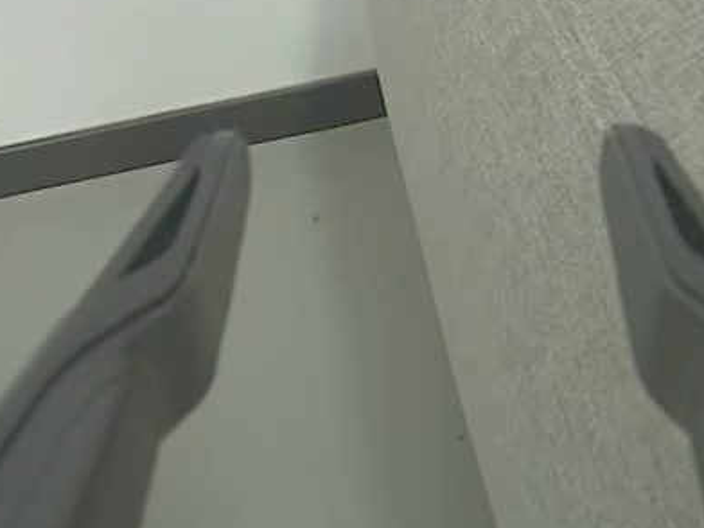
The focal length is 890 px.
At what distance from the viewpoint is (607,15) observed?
21.0 centimetres

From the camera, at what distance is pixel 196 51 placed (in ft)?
1.85

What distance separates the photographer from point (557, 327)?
214mm

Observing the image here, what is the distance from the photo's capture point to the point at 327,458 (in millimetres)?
504

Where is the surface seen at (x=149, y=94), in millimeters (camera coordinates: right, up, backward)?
(-135, 115, -592)

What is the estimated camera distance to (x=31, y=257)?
0.61 m

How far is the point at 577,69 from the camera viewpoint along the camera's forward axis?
21.1 cm

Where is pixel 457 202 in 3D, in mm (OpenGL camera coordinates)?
(34, 20, -279)

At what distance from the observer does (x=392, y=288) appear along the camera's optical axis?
21.93 inches

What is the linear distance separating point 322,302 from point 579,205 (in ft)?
1.19

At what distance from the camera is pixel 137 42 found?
21.68 inches

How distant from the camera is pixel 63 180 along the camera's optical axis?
639 millimetres

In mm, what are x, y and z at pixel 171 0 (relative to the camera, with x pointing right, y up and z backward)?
(-109, 161, -527)
